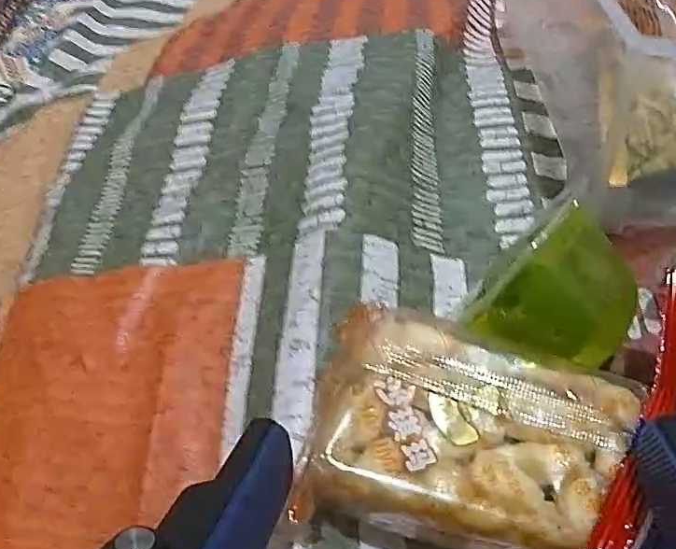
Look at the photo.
Find the depth of the point at (145, 353).
[A] 59 cm
[B] 109 cm
[C] 17 cm
[D] 32 cm

C

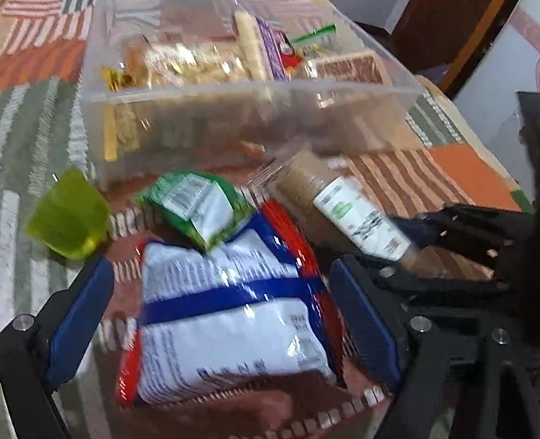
Find the depth of the point at (257, 375).
[A] 10 cm
[B] 6 cm

A

